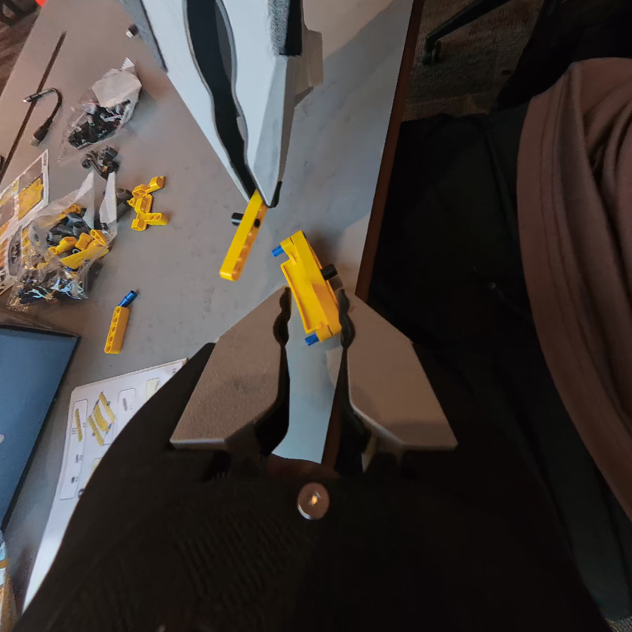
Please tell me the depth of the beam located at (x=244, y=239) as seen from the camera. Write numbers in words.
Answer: fifteen centimetres
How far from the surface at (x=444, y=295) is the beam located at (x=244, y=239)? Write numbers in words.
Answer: seventeen centimetres
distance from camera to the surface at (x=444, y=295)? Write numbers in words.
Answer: twenty-two centimetres
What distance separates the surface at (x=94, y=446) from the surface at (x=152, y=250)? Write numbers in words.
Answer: sixteen centimetres
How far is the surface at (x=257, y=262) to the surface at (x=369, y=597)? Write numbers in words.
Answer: eighteen centimetres
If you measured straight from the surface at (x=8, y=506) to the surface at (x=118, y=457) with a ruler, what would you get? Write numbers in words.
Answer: twenty-nine centimetres
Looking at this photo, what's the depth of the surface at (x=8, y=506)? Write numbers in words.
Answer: twenty-two centimetres
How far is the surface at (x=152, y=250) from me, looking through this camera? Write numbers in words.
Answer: twenty-four centimetres
